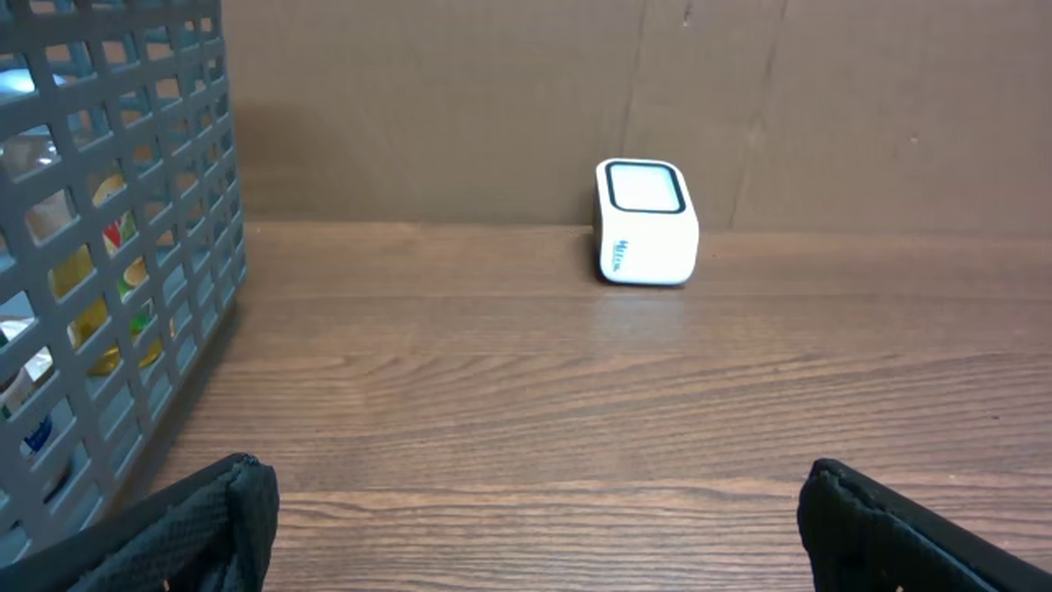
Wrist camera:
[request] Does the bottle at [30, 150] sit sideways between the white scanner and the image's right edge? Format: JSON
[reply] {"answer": "no"}
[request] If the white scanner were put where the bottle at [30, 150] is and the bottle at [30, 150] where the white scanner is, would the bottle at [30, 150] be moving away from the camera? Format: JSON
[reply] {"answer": "yes"}
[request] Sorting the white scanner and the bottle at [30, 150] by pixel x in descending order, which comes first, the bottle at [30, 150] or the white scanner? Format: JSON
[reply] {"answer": "the white scanner"}
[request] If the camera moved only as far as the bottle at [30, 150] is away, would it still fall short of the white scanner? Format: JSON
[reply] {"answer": "yes"}
